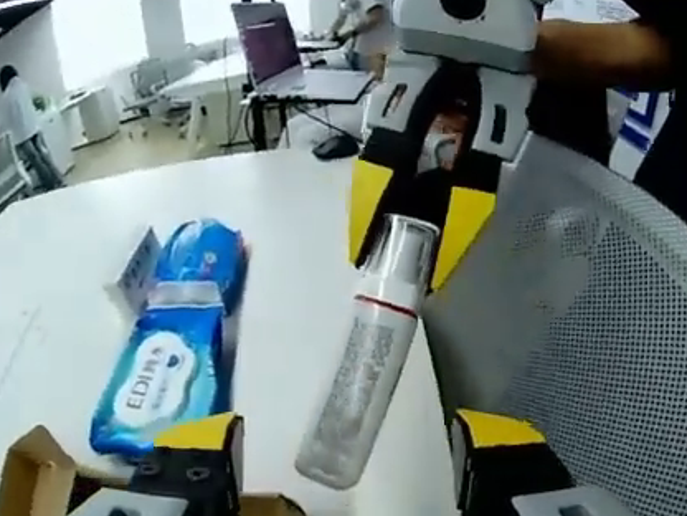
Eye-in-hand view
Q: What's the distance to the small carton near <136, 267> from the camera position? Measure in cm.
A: 38.1 cm
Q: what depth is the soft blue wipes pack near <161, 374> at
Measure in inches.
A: 11.1 in
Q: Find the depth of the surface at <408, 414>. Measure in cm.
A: 28.3 cm
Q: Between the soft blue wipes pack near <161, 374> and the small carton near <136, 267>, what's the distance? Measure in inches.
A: 6.5 in
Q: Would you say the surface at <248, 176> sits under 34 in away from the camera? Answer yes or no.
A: yes
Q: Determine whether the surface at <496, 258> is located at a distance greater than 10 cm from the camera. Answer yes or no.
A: yes
